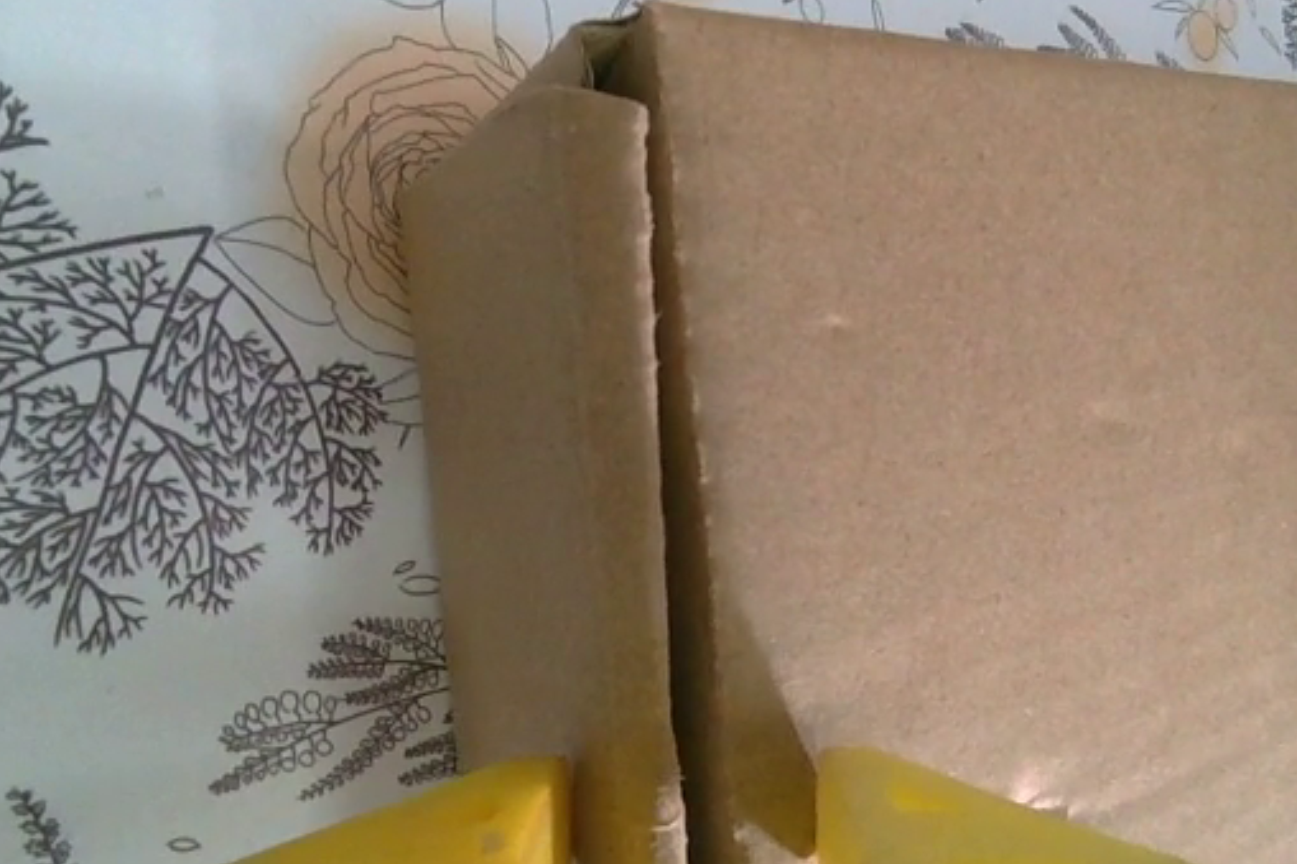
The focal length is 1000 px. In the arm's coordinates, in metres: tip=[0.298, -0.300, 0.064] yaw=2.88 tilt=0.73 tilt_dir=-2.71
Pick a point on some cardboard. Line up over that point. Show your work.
Cardboard: at (1033, 460)
Spot straight below the gripper: (695, 800)
Offset right in the picture ≈ 0.041 m
Offset up in the picture ≈ 0.031 m
Picture right, in the arm's axes = (cos(yaw), sin(yaw)) = (cos(2.88), sin(2.88)) = (-0.966, 0.259)
Picture up, in the arm's axes = (-sin(yaw), cos(yaw)) = (-0.259, -0.966)
Move = offset right × picture right + offset up × picture up = 0.041 × (-0.966, 0.259) + 0.031 × (-0.259, -0.966) = (-0.048, -0.019) m
Target = tip + move = (0.298, -0.300) + (-0.048, -0.019) = (0.250, -0.319) m
Distance to move = √((-0.048)² + (-0.019)²) = 0.052 m
Lined up before the move (within 0.02 m)? 0.052 ≥ 0.02, so no
